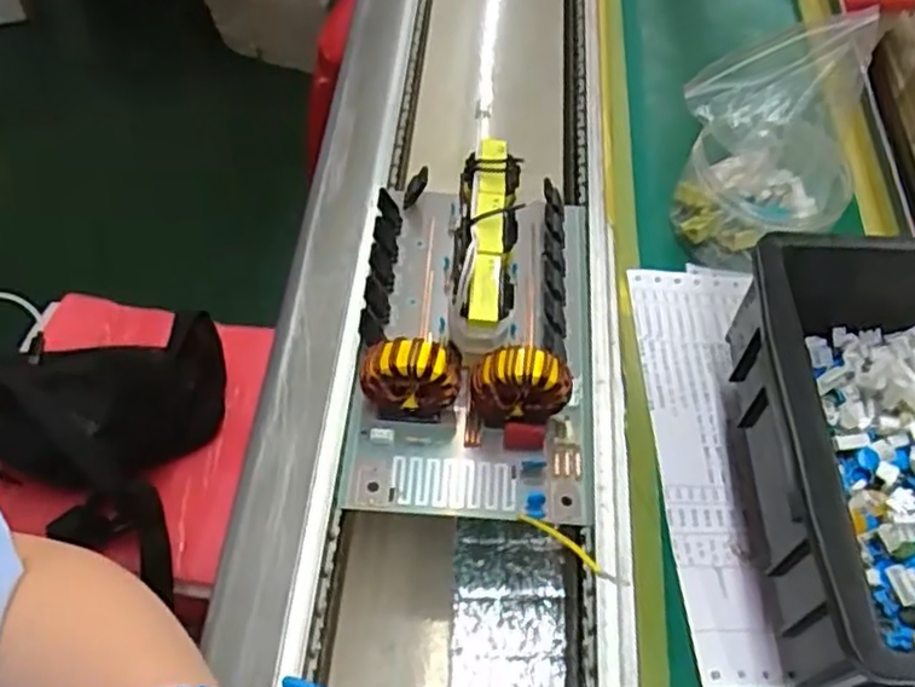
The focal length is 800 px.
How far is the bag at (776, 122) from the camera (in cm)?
48.0
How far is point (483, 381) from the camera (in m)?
0.43
